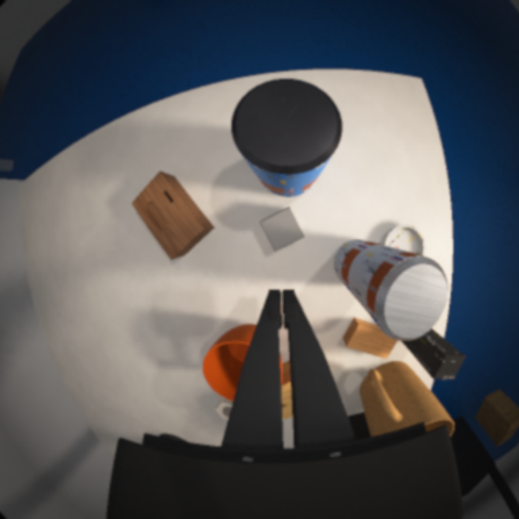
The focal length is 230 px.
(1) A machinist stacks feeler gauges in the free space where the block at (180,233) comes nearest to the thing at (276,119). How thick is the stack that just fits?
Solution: roughly 71 millimeters
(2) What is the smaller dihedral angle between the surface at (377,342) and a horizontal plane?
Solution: roughly 0 deg
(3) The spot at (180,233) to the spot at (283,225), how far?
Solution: roughly 103 millimeters
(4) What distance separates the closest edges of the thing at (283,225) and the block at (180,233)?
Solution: roughly 55 millimeters
